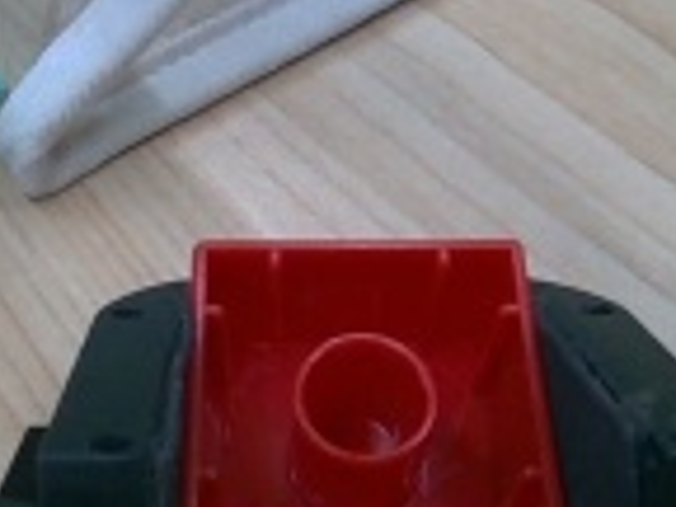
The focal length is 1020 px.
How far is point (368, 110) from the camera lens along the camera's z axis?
0.456ft

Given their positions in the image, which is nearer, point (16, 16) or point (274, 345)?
point (274, 345)

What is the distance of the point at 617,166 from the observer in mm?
135

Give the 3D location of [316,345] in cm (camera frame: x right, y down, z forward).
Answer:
(-0.2, 0.9, 9.7)

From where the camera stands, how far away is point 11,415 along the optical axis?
0.112m

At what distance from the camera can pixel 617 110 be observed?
0.462 ft

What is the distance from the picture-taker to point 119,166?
5.19 inches

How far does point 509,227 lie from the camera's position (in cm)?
12.9

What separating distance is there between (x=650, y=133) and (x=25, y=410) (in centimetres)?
8.7

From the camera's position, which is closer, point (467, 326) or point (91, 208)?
point (467, 326)

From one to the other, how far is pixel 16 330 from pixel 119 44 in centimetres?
3.6

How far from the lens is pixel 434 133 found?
137 millimetres

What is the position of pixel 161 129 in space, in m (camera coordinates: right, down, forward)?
(-0.023, -0.016, 0.134)

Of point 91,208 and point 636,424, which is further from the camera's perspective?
point 91,208

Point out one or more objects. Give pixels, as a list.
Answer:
- red block (368, 429)

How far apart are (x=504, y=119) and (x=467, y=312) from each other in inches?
2.03

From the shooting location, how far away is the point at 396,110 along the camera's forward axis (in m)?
0.139

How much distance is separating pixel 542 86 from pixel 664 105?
16mm
